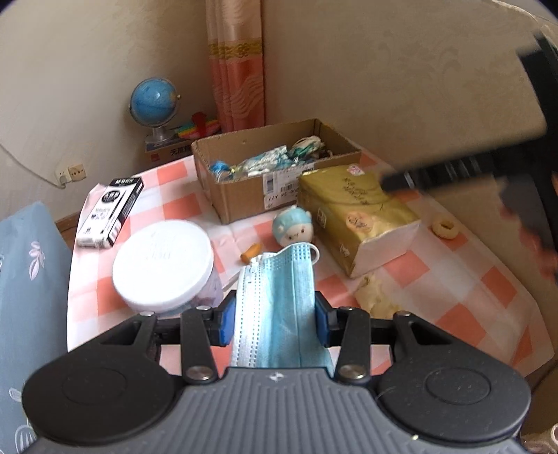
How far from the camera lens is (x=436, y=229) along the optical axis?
32.1 centimetres

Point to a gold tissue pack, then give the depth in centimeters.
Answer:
(356,213), 26.7 centimeters

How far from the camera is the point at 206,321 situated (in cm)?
10.1

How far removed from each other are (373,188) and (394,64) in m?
0.270

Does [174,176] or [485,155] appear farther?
[174,176]

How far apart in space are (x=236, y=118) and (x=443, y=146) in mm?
696

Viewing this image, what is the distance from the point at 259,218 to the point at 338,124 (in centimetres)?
36.8

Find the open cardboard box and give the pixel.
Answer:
(244, 196)

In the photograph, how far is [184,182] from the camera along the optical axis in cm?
42.0

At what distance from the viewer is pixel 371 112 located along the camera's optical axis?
0.462 meters

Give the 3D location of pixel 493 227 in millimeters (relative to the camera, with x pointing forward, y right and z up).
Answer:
(296, 334, 11)

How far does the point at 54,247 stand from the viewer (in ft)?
1.994

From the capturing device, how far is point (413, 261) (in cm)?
29.4

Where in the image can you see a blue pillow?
(21,279)

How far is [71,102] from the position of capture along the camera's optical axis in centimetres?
77.9

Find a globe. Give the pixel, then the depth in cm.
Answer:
(153, 101), 84.1 cm

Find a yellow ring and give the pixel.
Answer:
(445, 229)

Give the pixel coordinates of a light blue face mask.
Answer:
(279,300)

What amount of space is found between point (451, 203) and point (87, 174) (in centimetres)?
143.7

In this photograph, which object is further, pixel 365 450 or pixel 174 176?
pixel 174 176

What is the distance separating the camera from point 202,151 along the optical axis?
391 mm

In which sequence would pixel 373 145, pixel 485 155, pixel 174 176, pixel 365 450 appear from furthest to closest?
1. pixel 373 145
2. pixel 174 176
3. pixel 485 155
4. pixel 365 450

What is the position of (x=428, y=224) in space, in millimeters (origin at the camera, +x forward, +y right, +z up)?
(341, 227, 16)
